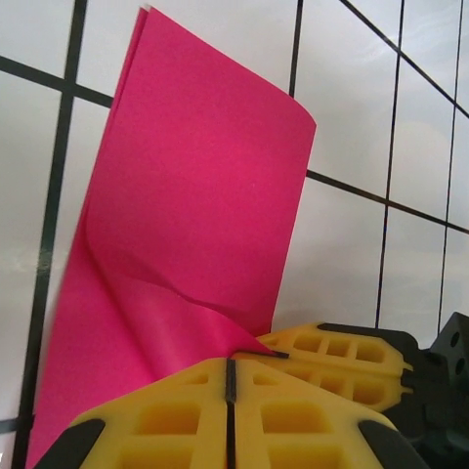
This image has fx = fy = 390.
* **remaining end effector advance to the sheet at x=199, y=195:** 2.8 in
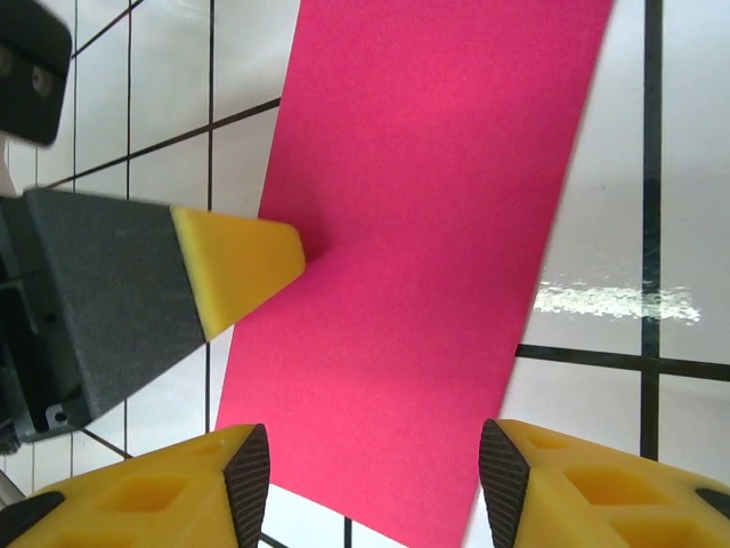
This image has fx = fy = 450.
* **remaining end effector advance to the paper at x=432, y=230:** 3.0 in
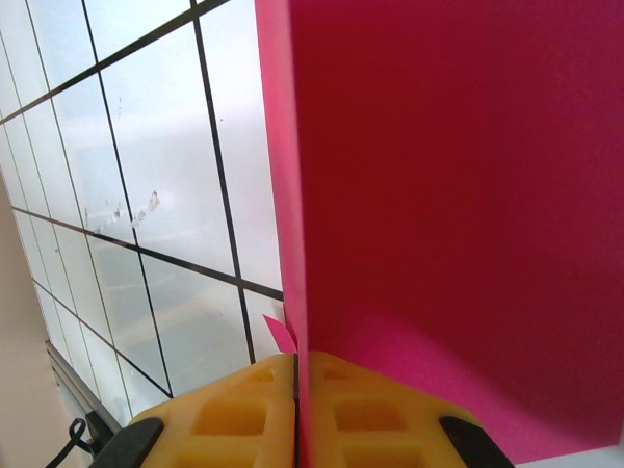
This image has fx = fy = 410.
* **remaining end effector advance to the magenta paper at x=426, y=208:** 0.6 in
